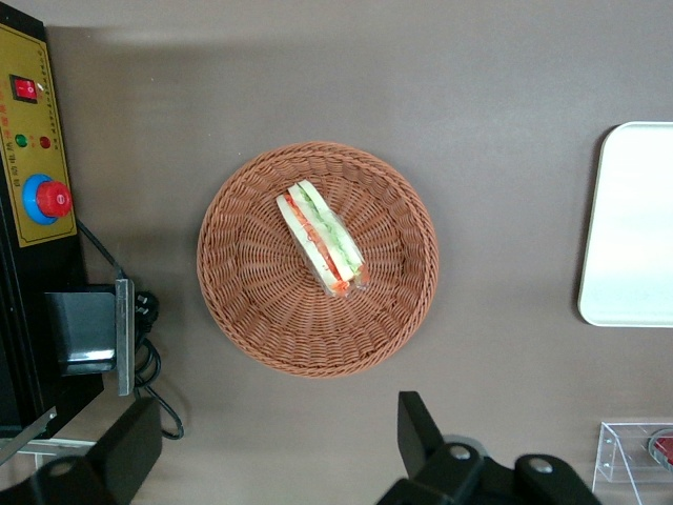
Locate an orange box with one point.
I'd need a view that shows the orange box, and this one doesn't.

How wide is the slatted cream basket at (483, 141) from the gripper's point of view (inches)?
There isn't a slatted cream basket in this view.

Find the basket and give the pixel.
(252, 306)

